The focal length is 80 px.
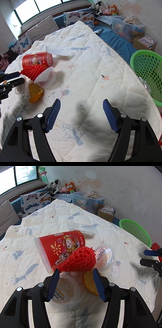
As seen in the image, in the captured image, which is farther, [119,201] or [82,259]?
[119,201]

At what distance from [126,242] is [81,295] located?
0.24 m

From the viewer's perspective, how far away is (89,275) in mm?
157

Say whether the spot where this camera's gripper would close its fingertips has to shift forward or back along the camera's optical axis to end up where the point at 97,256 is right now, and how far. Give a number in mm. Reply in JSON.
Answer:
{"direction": "forward", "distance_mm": 36}

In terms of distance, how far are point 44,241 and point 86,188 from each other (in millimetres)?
1279

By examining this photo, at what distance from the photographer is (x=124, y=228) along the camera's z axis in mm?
518

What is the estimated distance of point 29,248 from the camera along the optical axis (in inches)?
8.55

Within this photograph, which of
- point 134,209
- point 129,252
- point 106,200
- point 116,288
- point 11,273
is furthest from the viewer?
point 106,200

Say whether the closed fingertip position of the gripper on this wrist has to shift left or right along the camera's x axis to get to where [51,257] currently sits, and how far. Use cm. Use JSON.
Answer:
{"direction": "left", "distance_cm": 4.6}

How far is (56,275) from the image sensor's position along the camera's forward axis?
9.7 cm

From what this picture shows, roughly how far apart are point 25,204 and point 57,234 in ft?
4.36

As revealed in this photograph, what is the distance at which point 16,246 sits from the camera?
215mm

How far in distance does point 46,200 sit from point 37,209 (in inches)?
10.91

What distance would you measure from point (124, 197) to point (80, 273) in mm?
1085

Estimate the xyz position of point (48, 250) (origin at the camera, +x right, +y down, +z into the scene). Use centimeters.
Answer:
(-6.0, 0.6, 13.3)

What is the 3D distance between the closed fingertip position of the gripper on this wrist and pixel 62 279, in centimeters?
3.5

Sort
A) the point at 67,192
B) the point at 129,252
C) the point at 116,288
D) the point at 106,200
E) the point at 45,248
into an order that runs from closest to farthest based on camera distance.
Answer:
1. the point at 116,288
2. the point at 45,248
3. the point at 129,252
4. the point at 106,200
5. the point at 67,192

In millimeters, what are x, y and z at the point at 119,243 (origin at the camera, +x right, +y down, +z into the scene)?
(140, -16, 257)

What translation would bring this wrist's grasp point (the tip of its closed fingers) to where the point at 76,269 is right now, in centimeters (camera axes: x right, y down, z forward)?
(0.1, 0.0, 1.0)

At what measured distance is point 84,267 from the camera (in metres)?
0.14

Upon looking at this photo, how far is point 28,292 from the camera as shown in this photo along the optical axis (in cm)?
6.1

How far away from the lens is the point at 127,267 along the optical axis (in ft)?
0.65

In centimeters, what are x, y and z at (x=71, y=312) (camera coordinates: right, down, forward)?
(-1.8, 14.0, 12.0)

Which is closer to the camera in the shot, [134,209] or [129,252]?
[129,252]

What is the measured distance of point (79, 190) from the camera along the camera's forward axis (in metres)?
1.07

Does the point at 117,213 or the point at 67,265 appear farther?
the point at 117,213

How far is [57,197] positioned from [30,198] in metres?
0.50
